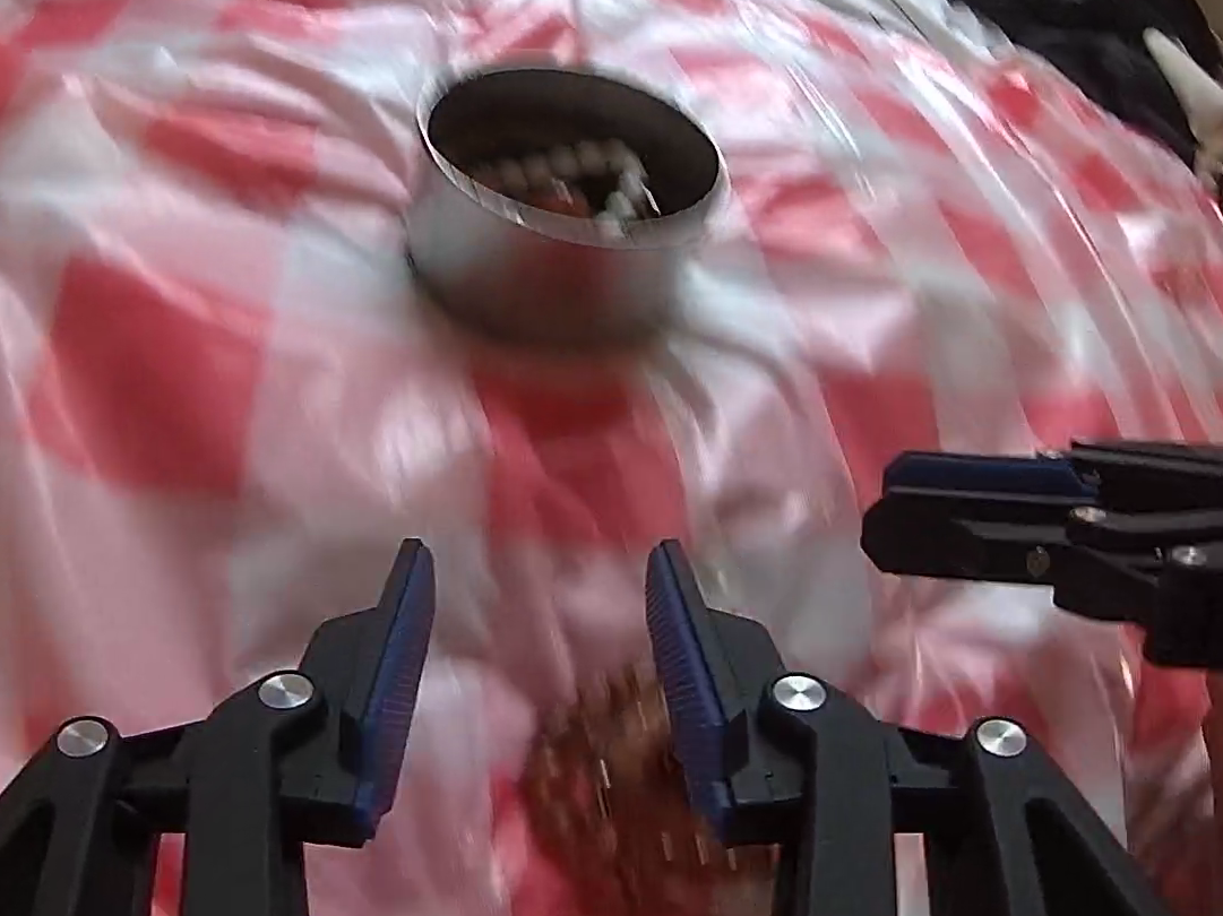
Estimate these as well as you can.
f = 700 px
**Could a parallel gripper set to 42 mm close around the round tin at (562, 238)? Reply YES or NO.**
NO

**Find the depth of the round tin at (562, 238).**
0.18 m

